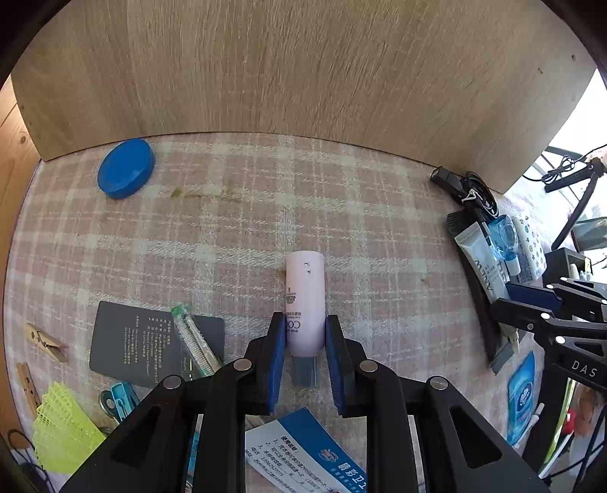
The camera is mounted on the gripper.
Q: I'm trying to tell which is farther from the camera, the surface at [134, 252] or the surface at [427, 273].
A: surface at [427, 273]
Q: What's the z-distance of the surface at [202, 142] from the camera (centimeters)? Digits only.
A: 15.4
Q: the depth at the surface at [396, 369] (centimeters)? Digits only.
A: 13.6
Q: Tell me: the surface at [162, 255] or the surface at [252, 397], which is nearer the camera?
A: surface at [252, 397]
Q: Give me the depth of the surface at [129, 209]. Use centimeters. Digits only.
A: 13.1
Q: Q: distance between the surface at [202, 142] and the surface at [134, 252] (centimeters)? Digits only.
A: 9.8
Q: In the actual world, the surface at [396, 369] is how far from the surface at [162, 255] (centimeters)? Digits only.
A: 17.1
